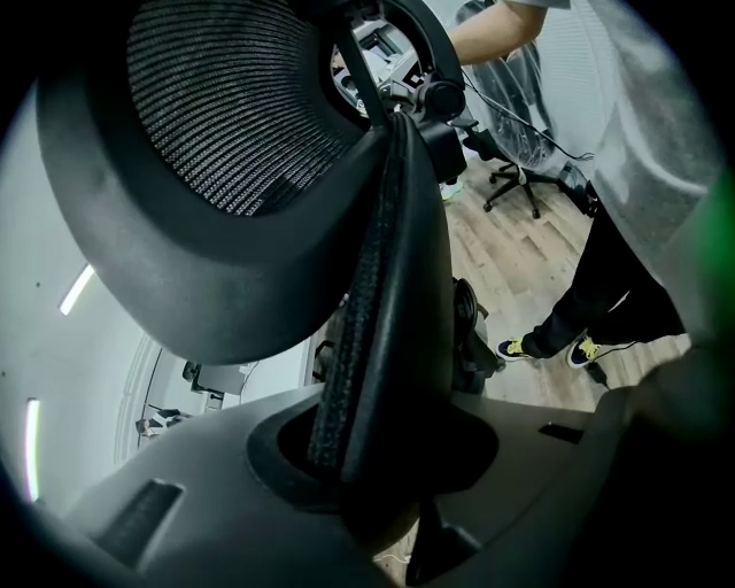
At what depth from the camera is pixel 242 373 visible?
792 mm

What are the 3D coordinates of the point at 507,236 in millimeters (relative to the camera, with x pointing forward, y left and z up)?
(965, -957, 408)

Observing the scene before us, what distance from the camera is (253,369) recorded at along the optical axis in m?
0.795

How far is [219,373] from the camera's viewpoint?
2.337ft

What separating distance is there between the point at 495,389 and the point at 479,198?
57.89 inches

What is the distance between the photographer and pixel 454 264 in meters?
1.175

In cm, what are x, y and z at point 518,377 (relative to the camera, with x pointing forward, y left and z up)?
(65.0, -74.9, -40.6)

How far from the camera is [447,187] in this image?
1572 mm

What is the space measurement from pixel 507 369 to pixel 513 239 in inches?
32.54

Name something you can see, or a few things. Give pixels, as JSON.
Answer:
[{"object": "mesh panel", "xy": [230, 102]}]

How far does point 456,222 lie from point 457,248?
0.294m

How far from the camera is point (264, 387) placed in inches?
24.62

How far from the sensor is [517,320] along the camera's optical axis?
76.0cm

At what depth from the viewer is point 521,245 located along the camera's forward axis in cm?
87.4
